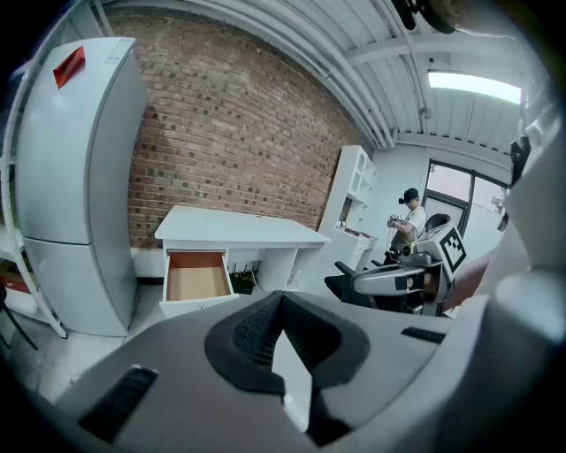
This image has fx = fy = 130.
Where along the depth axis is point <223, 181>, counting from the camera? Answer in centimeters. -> I'd estimate 110.2 centimeters.
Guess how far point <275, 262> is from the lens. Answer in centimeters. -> Roughly 125.7 centimeters.
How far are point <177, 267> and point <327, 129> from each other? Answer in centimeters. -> Looks like 219.4 centimeters.
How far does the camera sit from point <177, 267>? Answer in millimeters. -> It's 632 millimeters away.
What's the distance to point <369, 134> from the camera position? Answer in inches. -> It's 81.8 inches away.
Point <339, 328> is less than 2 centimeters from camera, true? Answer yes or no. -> no
